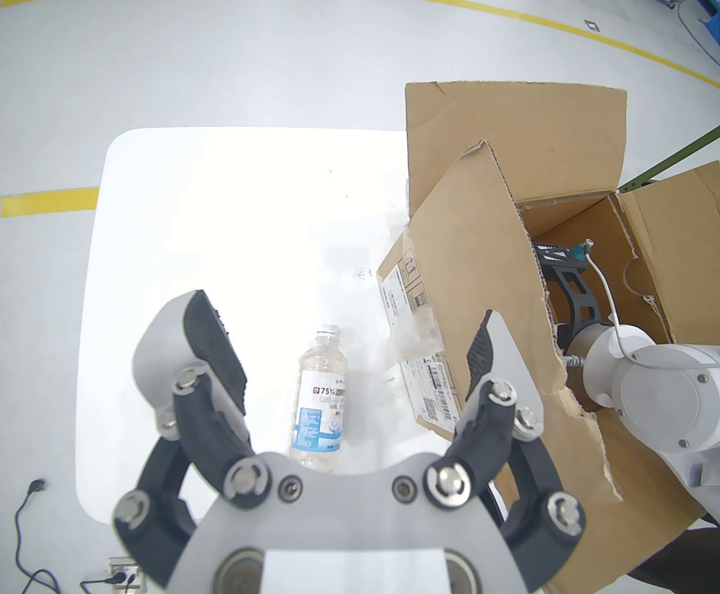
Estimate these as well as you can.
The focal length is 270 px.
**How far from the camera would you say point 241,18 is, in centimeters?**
Its depth is about 53.9 cm.

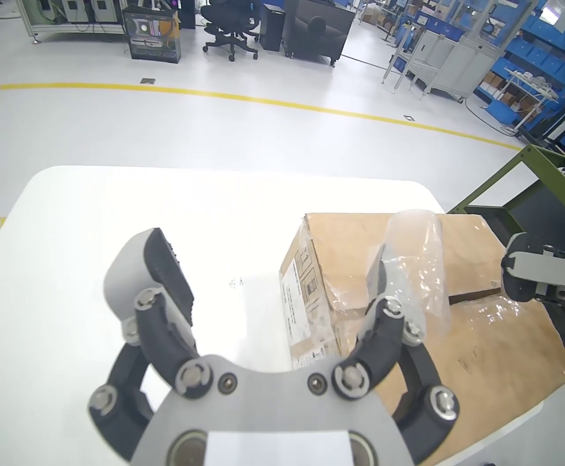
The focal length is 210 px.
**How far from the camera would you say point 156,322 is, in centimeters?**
Its depth is about 7.1 cm.

